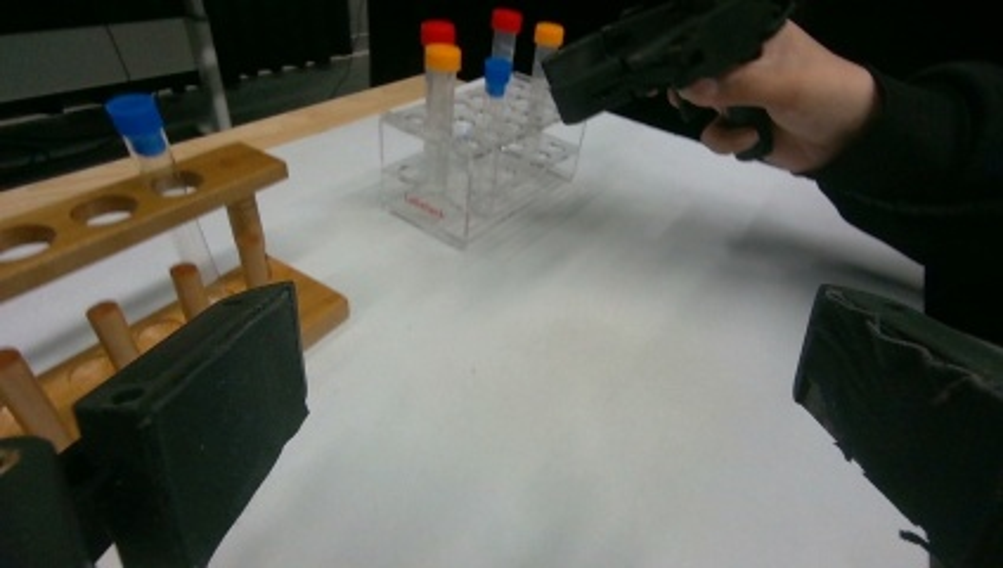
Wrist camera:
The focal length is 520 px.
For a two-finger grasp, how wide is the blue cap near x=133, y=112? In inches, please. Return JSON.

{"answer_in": 0.6}

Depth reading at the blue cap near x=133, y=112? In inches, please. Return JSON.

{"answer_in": 7.6}

